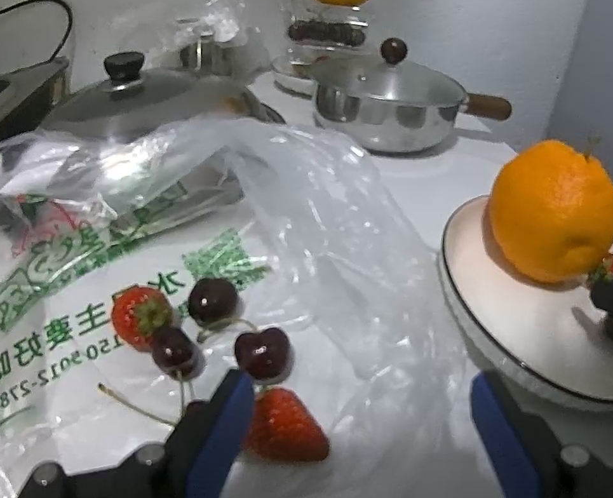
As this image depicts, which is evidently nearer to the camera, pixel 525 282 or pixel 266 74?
pixel 525 282

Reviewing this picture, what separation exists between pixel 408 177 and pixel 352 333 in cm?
20.3

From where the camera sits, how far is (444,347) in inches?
5.99

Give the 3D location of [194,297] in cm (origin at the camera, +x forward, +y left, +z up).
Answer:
(20.5, 6.1, -2.5)

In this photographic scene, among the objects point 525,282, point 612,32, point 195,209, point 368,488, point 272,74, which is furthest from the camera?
point 272,74

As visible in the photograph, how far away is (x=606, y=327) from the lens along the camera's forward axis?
0.202 metres

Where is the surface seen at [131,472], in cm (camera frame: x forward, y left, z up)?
(6.7, 3.9, -4.6)

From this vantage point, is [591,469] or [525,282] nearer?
[591,469]

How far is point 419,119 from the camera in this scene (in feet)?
1.132

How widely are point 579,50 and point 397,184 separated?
41.3cm

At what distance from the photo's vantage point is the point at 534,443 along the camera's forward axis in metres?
0.069

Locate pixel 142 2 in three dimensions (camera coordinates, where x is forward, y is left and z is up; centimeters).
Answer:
(48.6, 27.1, 38.9)

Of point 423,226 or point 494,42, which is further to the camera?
point 494,42

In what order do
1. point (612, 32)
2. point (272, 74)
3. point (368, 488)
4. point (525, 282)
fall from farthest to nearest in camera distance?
1. point (272, 74)
2. point (612, 32)
3. point (525, 282)
4. point (368, 488)

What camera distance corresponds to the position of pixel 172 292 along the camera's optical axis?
23.4 centimetres

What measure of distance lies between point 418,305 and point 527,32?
0.749 metres

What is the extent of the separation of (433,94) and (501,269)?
230 mm

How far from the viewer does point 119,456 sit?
152 millimetres

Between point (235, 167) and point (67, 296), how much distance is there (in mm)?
143

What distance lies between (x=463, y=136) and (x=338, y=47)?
0.205 metres

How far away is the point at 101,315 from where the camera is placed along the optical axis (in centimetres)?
21.7

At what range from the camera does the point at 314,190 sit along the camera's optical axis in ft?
0.652

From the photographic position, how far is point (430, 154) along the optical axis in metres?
0.392
